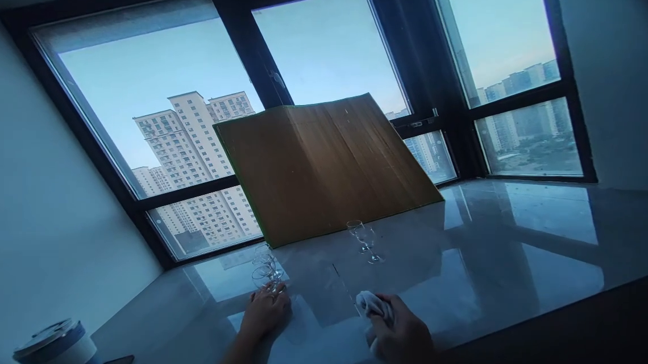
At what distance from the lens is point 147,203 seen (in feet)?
2.58

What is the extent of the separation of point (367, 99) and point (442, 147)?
1.900ft

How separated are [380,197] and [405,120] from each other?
0.60 m

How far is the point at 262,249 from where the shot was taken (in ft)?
2.54

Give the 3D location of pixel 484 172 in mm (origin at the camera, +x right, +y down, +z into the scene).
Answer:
(873, -68, 1126)

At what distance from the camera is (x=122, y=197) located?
2.464ft

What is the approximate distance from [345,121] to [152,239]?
1.31 meters

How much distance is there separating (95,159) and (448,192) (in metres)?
1.96

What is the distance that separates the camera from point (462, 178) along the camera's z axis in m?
1.19

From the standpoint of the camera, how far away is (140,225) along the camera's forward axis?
79.6cm

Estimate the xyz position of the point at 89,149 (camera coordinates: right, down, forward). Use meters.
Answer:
(-1.112, -0.206, 0.676)

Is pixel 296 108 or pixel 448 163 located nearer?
pixel 296 108

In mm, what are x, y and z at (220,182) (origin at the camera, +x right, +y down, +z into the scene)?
(-524, 6, 818)

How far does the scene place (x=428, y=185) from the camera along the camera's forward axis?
36.57 inches

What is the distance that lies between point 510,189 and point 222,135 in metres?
1.56

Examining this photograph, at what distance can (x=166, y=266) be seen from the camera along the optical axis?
0.83 metres

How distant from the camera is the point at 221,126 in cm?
78.5

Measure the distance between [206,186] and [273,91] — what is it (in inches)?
27.03

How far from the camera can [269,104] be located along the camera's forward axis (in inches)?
32.39
